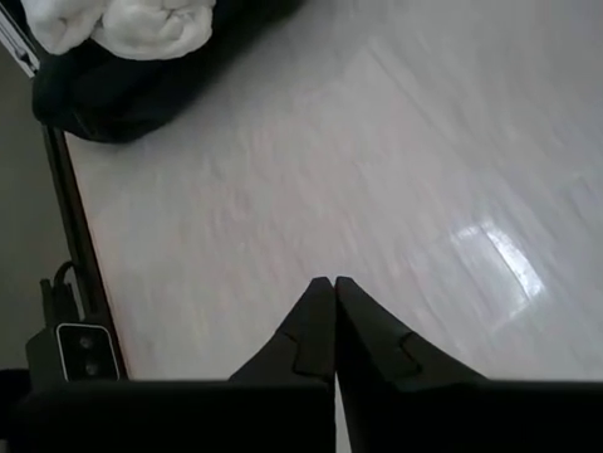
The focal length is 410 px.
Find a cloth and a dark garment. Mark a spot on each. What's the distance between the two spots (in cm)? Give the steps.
Cloth: pixel (143, 29), depth: about 28.2 cm
Dark garment: pixel (107, 98), depth: about 32.0 cm
Difference in the image plane: about 5.6 cm
Depth difference = 32.0 - 28.2 = 3.8 cm
Total distance = sqrt(difference in the image plane^2 + depth difference^2) = sqrt(5.6^2 + 3.8^2) = 6.8 cm
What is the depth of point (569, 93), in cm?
26.2
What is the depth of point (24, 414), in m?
0.035
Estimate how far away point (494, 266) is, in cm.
24.0
